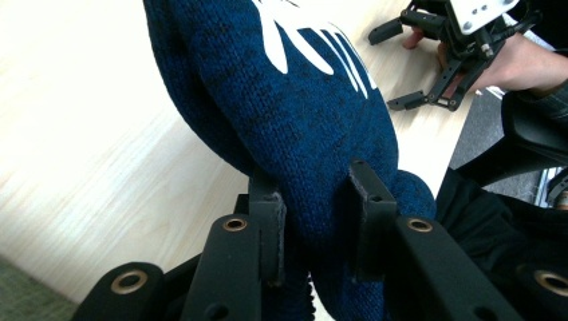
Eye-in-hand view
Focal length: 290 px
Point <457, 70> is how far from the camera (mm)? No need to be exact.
Around 317 millimetres
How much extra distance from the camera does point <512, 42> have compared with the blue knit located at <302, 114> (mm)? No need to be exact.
Around 222 millimetres
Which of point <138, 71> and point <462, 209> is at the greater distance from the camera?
Point <462, 209>
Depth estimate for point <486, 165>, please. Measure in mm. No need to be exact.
Around 556 millimetres
